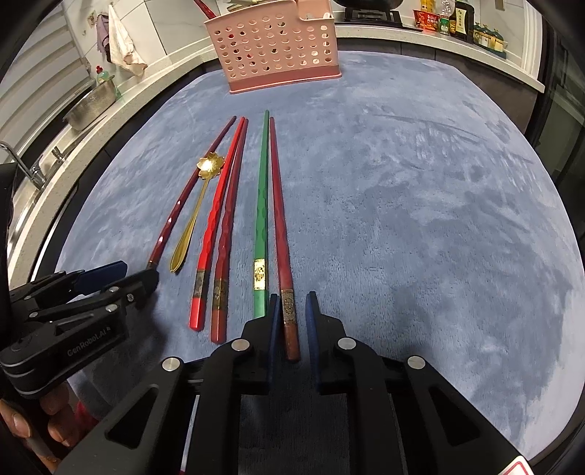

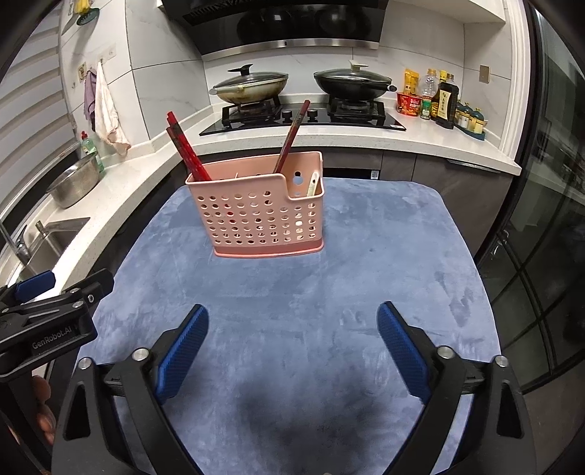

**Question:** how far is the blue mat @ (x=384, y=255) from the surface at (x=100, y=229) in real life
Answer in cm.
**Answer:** Approximately 58.4 centimetres.

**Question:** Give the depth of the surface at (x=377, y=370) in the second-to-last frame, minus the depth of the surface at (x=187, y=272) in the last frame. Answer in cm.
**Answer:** -29.0 centimetres.

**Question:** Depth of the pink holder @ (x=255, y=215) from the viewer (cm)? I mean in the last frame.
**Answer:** Approximately 30.7 centimetres.

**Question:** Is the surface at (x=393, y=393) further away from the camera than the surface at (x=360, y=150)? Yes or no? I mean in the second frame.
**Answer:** No.

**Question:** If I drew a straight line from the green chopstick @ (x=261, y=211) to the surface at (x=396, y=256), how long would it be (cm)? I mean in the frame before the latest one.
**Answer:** Approximately 9.6 centimetres.

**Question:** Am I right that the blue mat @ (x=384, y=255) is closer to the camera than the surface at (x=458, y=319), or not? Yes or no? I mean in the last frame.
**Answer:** No.

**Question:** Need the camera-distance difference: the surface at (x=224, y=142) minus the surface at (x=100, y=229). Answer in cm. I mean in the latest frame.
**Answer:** Approximately 28.5 centimetres.

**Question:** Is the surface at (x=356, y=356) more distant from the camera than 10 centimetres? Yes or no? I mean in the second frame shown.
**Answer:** Yes.

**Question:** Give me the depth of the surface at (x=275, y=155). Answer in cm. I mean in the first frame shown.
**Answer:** Approximately 19.2 centimetres.

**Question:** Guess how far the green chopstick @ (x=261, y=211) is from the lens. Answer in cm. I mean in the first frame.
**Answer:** Approximately 15.8 centimetres.

